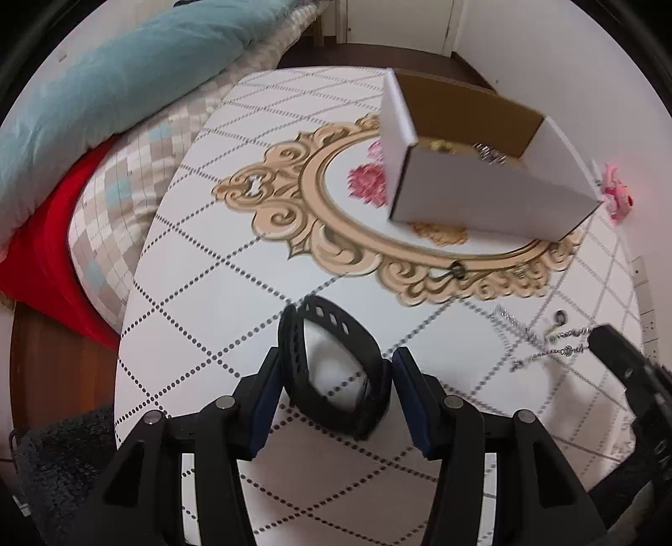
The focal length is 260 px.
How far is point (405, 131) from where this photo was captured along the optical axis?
0.118 meters

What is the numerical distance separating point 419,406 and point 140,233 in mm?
255

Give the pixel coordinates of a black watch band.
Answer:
[332,366]

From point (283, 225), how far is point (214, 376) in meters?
0.112

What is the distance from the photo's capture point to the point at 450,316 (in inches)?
6.09

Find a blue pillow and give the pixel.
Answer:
(105, 84)

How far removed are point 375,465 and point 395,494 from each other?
0.085ft

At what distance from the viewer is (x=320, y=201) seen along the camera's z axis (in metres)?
0.185

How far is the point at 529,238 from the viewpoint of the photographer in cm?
17.8

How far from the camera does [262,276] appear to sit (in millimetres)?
164

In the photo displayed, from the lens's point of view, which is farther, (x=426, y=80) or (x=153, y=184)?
(x=153, y=184)

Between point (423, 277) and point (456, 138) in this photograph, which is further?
point (456, 138)

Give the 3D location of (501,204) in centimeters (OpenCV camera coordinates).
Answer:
(11.3, -5.6, 14.7)

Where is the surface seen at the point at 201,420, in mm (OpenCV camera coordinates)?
(-41, 41, 62)

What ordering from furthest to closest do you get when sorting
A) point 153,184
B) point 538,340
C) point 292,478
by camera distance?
point 153,184, point 538,340, point 292,478

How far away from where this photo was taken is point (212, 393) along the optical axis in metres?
0.136

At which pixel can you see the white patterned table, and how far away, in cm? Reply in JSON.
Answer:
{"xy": [202, 269], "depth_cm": 16.5}

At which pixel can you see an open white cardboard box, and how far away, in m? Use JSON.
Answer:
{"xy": [475, 168], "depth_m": 0.122}

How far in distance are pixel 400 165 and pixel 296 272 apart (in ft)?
0.302

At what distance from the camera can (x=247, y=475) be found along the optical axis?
0.384 ft

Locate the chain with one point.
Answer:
(567, 351)

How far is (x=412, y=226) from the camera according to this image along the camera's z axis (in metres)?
0.178
